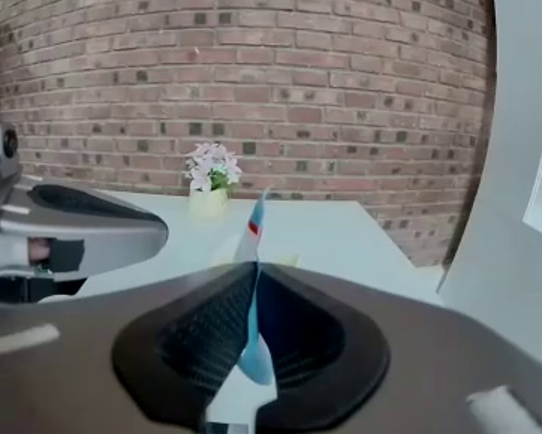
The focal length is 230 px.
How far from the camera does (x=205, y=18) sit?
0.480m

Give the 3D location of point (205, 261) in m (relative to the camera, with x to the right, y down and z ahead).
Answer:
(-0.135, 0.096, 0.477)

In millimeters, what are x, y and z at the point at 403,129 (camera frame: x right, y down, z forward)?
(470, -282, 687)

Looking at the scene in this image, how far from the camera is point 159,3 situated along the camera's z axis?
17.25 inches

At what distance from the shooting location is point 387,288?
42.8cm

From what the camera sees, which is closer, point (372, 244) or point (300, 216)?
point (372, 244)

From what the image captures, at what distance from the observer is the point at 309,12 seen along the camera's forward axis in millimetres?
487

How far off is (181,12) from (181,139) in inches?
16.15

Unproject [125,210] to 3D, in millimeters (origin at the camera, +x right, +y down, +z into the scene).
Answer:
(-92, 0, 130)

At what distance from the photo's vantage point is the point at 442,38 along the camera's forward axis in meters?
0.524

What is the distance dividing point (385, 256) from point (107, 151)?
0.918 metres

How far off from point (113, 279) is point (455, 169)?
3.832 ft

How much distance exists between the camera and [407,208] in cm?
84.7

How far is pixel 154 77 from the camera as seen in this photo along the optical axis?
55.7 centimetres

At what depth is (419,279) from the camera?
0.441 metres

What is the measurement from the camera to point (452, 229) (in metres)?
0.928

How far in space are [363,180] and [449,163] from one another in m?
0.397

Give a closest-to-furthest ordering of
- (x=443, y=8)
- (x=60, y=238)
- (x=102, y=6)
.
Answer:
(x=60, y=238) → (x=102, y=6) → (x=443, y=8)

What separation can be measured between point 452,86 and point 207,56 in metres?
0.884

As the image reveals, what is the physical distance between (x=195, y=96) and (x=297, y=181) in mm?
437

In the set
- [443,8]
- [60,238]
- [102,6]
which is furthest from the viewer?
[443,8]
